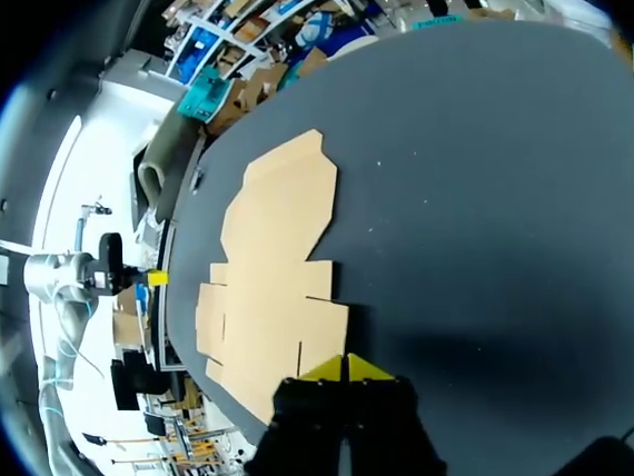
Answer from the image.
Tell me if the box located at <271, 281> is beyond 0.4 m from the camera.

no

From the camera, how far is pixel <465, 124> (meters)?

0.164 m

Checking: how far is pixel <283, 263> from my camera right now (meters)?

0.277 m

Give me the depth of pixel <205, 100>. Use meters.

1.487 m

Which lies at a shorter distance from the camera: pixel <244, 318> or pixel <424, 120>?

pixel <424, 120>

